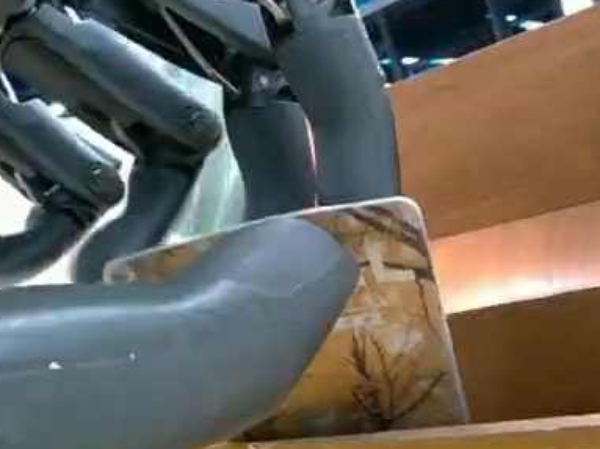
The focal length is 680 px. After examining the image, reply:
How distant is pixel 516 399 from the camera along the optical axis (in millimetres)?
140

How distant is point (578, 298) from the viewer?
5.07 inches

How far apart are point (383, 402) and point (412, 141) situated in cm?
16.8

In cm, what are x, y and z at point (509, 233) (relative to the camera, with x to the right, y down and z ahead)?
(8.0, 0.4, 26.0)

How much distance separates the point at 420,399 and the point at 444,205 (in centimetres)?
16.4

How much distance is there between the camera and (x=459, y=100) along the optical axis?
0.265 metres

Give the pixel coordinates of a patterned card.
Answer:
[379,348]

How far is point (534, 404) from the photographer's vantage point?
13.9 centimetres

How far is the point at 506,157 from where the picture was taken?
10.39 inches

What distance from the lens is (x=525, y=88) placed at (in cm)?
25.6

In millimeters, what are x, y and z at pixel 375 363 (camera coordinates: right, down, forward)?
(14, 25, 122)

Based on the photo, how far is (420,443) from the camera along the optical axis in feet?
0.358

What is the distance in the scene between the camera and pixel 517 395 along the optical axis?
140mm
